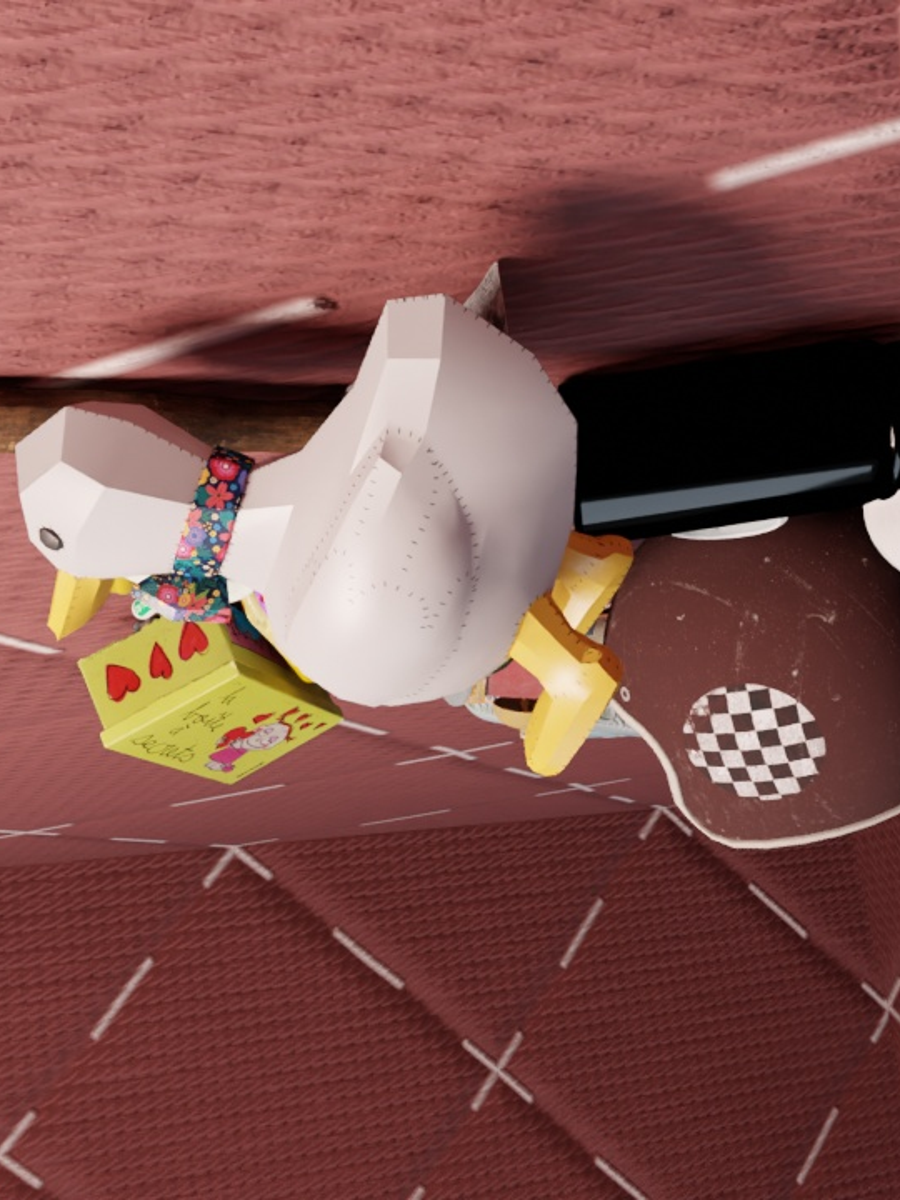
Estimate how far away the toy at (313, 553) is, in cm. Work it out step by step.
Edges: (29, 541), (624, 545)
Actual size ≈ 25.2 cm
Apparent size = √((624 - 29)² + (545 - 541)²) = 595 px
Focal length ≈ 1530 px
Distance from the camera = focal length · actual size / apparent size = 1530 · 25.2 / 595 = 64.8 cm
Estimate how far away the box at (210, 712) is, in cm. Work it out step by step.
Edges: (93, 705), (336, 705)
Actual size ≈ 19.0 cm
Apparent size = 336 - 93 = 243 px
Distance from the camera = focal length · actual size / apparent size = 1530 · 19.0 / 243 = 119.6 cm
